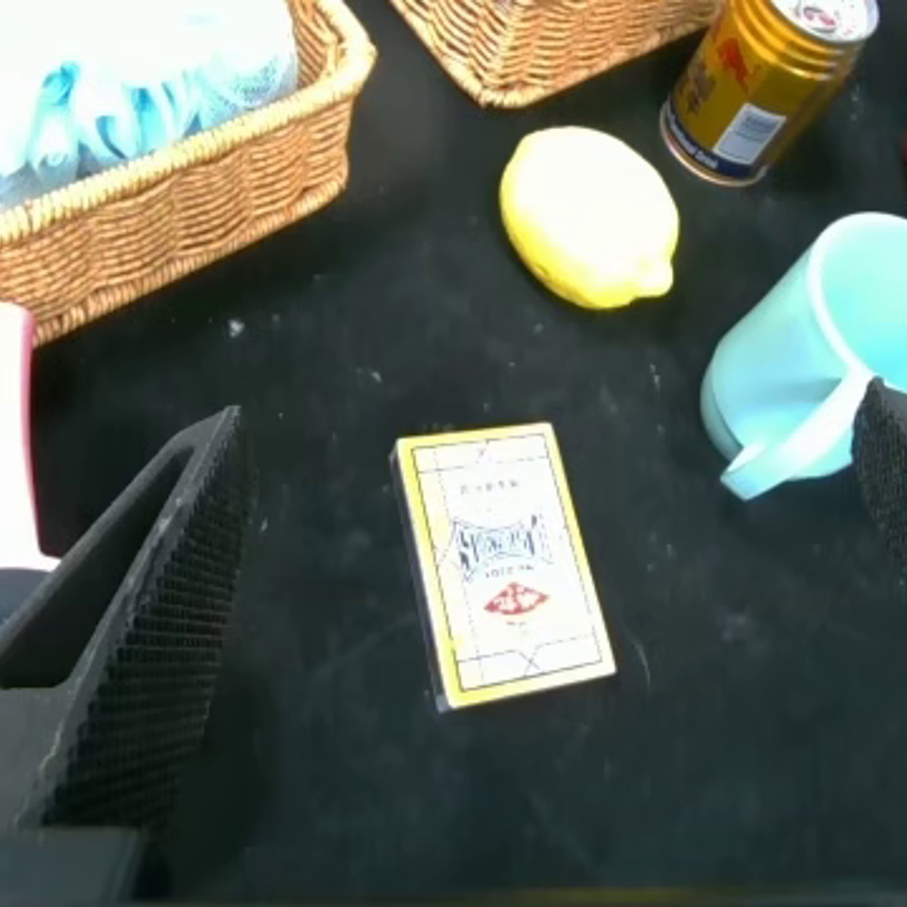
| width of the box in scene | 63 mm. |
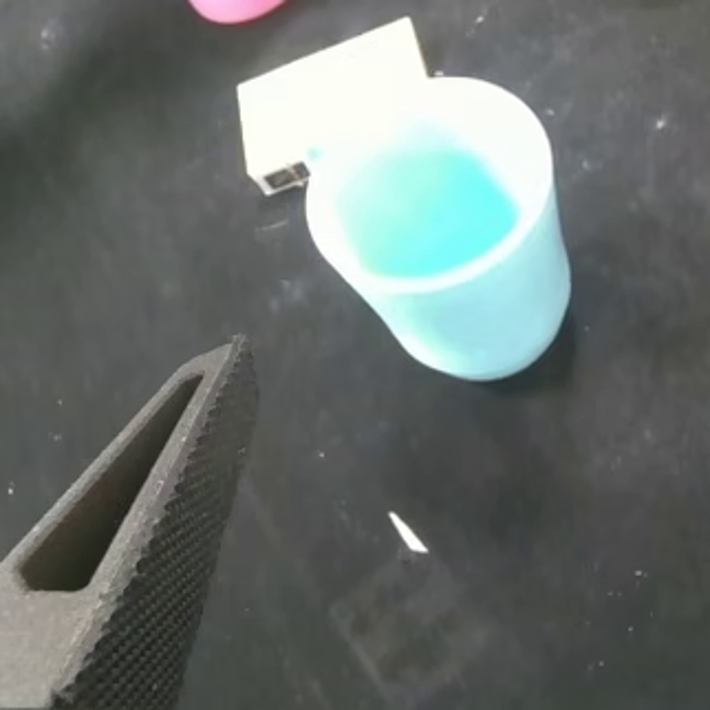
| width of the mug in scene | 72 mm. |
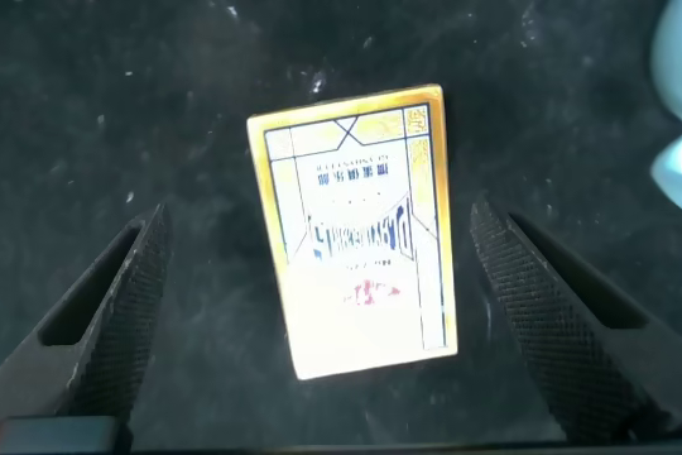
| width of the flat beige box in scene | 62 mm. |
